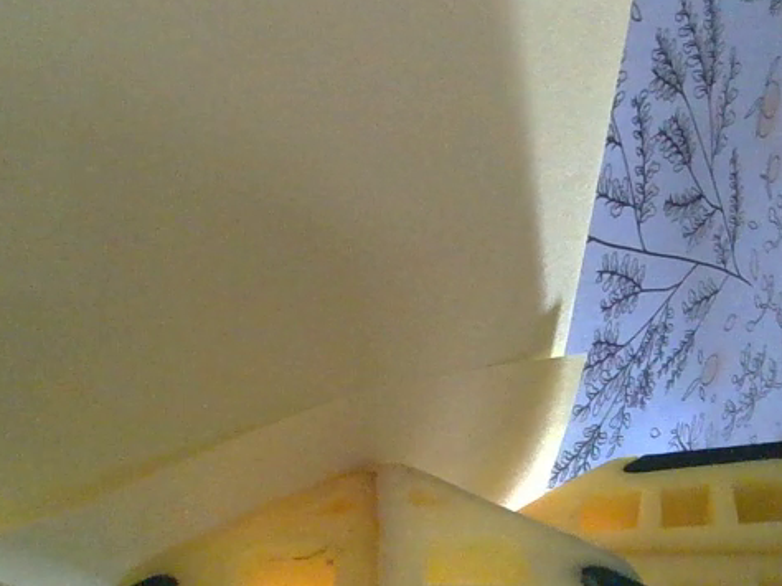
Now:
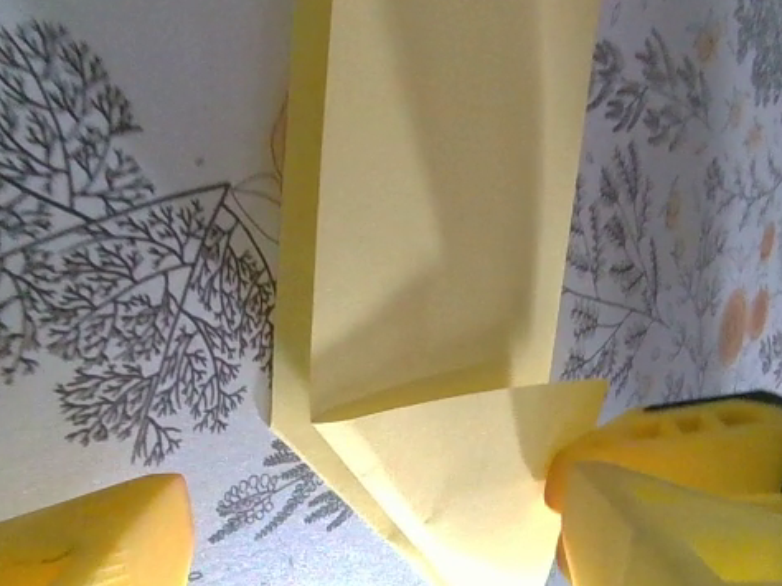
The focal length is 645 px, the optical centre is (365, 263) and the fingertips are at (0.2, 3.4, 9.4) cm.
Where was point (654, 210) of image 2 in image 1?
[739, 108]
